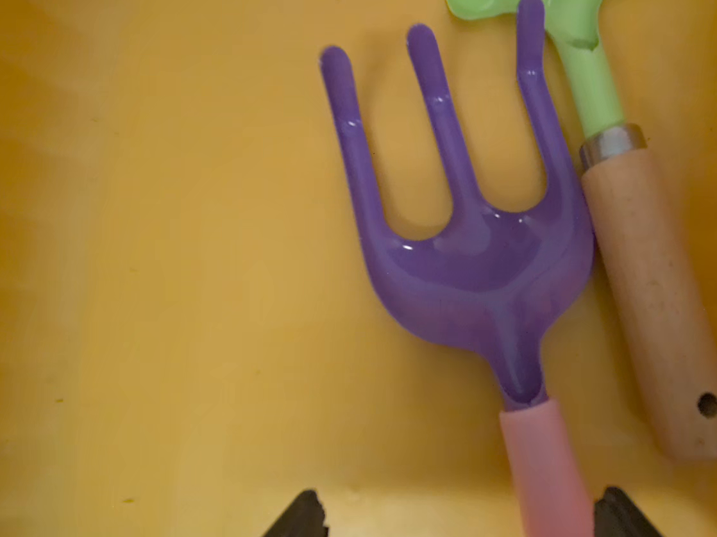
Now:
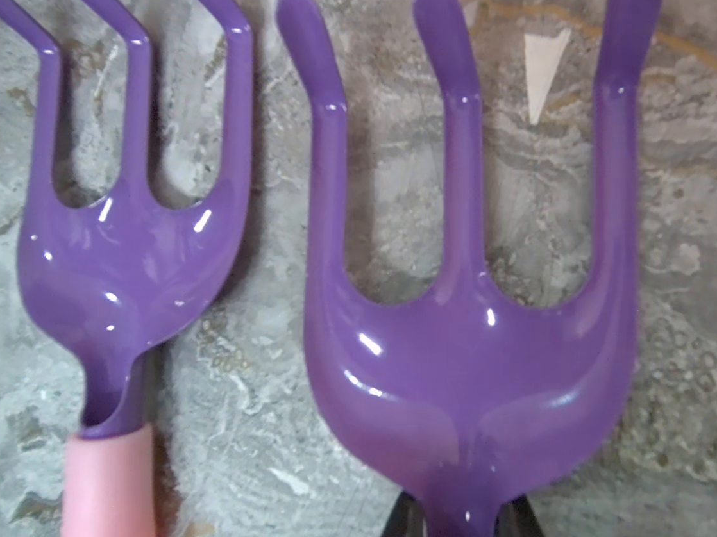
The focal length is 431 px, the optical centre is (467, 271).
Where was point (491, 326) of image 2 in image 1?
moved
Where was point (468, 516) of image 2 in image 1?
moved
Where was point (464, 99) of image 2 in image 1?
moved
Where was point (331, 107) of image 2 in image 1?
moved
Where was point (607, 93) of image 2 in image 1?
moved
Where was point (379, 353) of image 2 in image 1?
moved
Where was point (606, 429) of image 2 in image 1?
moved
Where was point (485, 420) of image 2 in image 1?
moved
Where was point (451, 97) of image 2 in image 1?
moved
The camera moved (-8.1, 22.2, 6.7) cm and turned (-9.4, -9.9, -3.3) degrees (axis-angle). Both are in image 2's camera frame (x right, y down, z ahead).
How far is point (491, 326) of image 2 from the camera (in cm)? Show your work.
Same point in image 1: it moved, so can't triangulate
Estimated depth ~ 9.5 cm
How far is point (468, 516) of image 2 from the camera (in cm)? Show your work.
Same point in image 1: it moved, so can't triangulate
Estimated depth ~ 8.6 cm
